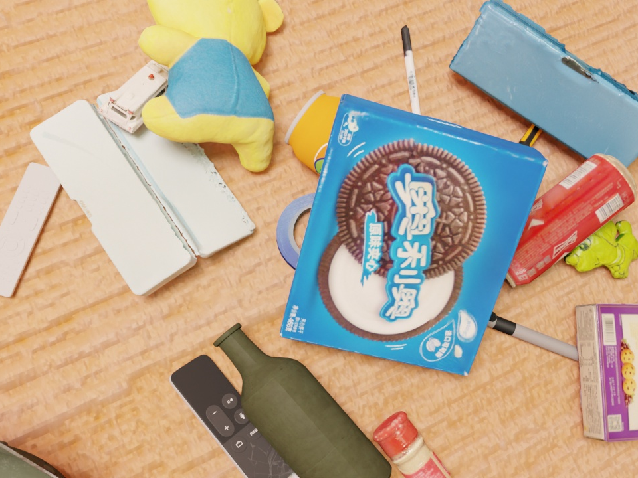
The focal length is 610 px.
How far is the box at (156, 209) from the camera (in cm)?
60.2
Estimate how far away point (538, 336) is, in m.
0.665
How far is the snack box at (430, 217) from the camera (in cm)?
58.6
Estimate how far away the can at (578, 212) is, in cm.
65.7
